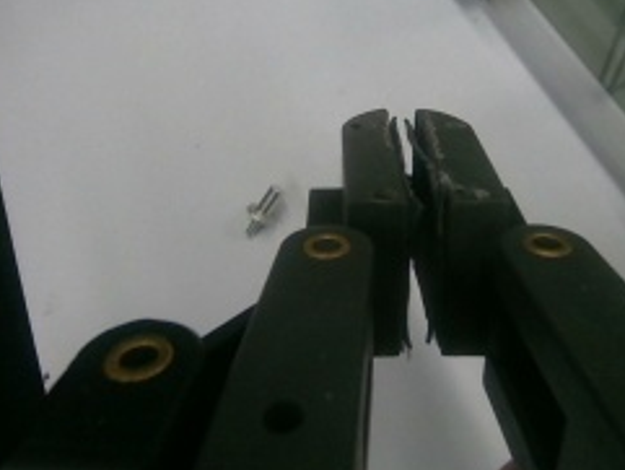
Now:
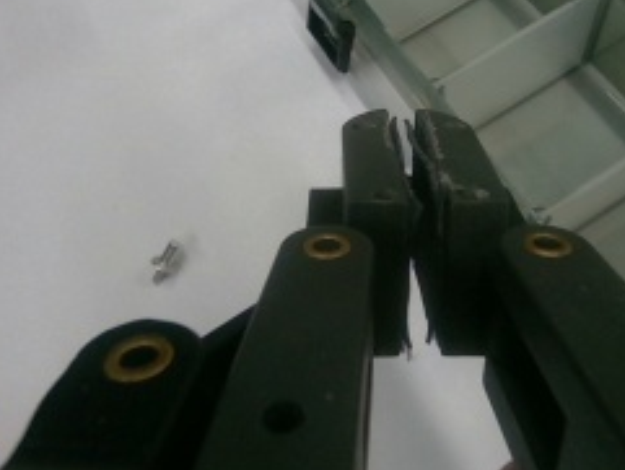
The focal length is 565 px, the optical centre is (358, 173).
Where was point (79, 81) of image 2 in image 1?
out of view
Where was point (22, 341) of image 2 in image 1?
[88, 293]
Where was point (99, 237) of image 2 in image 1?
[180, 178]
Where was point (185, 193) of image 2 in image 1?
[283, 131]
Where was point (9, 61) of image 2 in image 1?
out of view
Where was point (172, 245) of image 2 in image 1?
[273, 190]
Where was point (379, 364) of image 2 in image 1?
hidden
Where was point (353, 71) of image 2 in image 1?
out of view
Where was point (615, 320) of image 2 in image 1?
on the gripper
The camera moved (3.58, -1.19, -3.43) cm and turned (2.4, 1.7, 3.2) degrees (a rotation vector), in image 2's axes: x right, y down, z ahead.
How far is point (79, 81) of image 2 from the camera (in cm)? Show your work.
In image 1: out of view, so can't triangulate
Depth ≈ 24.5 cm
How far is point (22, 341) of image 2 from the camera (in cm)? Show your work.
In image 1: (88, 293)
Lens distortion: small
Corrected for the turn = (88, 293) rotated by (-2.4, -1.7, -3.2) degrees = (72, 336)
Shift in x = 72 - 22 = 50 px
Pixels from centre = 72 - 358 = -286 px
Depth = (focal length × move right - pixels from centre × move ahead) / shift = (565 × 3.58 - (-286) × (-3.43)) / 50 = (2022.7 - 980.98) / 50 = 1041.72 / 50 = 20.8 cm
